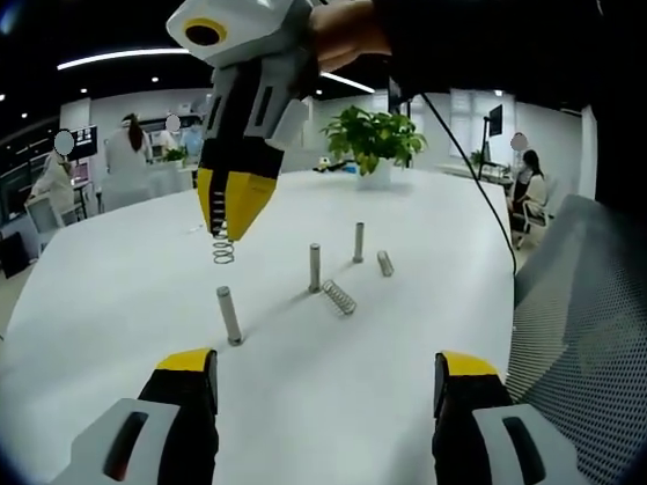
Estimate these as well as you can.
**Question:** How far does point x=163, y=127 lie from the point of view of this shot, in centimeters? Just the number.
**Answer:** 410.7

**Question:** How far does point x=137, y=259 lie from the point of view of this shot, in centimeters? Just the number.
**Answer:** 35.0

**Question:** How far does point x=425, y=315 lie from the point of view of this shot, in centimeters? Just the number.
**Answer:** 24.1

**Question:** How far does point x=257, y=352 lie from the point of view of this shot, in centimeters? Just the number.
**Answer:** 19.6

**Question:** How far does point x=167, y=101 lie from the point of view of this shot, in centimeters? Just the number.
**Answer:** 398.4

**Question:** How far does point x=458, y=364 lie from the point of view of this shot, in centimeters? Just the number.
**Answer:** 8.5

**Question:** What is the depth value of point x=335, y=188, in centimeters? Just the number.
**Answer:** 95.5

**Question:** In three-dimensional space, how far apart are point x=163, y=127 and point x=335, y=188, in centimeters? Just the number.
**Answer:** 529.6

